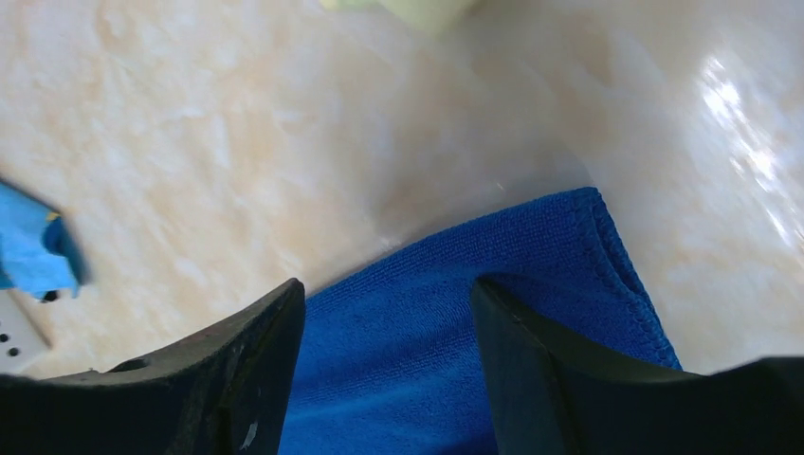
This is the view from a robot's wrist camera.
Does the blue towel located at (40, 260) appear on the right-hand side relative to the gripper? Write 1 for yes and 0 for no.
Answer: 0
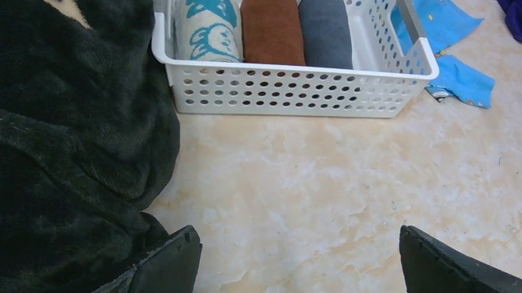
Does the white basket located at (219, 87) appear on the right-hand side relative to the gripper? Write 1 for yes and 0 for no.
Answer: 0
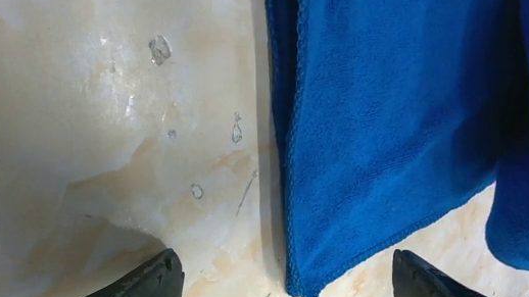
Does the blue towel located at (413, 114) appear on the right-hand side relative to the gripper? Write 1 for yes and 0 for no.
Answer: 1
